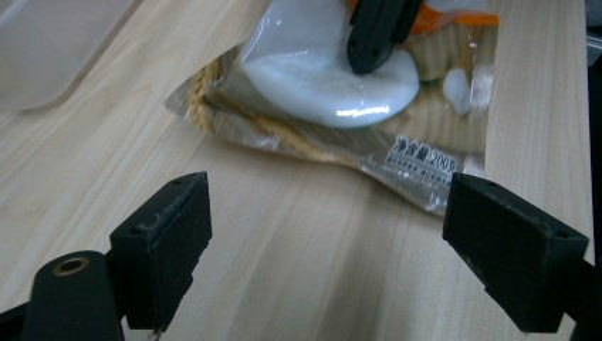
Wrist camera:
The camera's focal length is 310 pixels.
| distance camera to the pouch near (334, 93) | 5.3 inches |
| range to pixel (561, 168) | 6.1 inches |
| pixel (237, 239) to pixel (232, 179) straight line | 1.2 inches |
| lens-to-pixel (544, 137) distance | 6.4 inches |
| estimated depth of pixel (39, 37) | 5.6 inches |
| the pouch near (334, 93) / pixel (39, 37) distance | 5.4 inches |
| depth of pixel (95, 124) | 6.5 inches |
